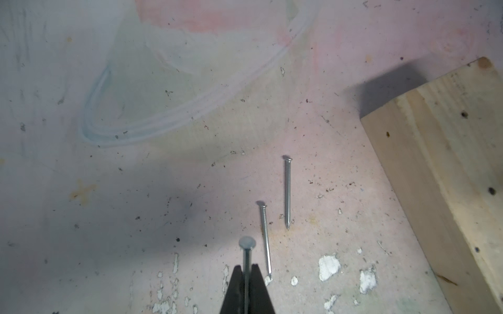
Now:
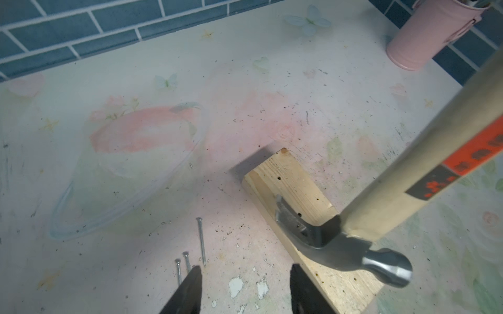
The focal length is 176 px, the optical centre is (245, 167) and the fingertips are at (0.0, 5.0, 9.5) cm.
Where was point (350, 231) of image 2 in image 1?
out of view
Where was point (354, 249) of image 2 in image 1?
out of view
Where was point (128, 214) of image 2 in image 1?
[184, 128]
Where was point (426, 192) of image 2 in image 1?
out of view
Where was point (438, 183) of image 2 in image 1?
out of view
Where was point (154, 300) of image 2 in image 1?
[214, 254]
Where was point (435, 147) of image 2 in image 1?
out of view
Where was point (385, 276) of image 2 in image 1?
out of view
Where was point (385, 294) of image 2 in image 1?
out of view
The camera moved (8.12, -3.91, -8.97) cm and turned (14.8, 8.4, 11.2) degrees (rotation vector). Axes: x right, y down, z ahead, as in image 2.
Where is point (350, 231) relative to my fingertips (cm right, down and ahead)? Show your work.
In image 1: out of view, so can't triangulate
Estimated depth: about 13.3 cm
Right of the camera: about 7.9 cm
Down from the camera: about 4.5 cm
Offset = (right, down, depth) - fingertips = (7.9, 4.5, 13.3) - (0.0, 5.0, 9.5) = (7.9, -0.5, 3.8) cm
Is that point where the fingertips would close? no
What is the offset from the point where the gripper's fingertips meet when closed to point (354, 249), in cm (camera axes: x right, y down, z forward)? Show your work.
In image 1: out of view, so can't triangulate
Estimated depth: about 13.8 cm
Right of the camera: about 8.5 cm
Down from the camera: about 6.0 cm
Offset = (right, down, depth) - fingertips = (8.5, 6.0, 13.8) - (0.0, 5.0, 9.5) = (8.5, 1.0, 4.3) cm
Is that point where the fingertips would close? no
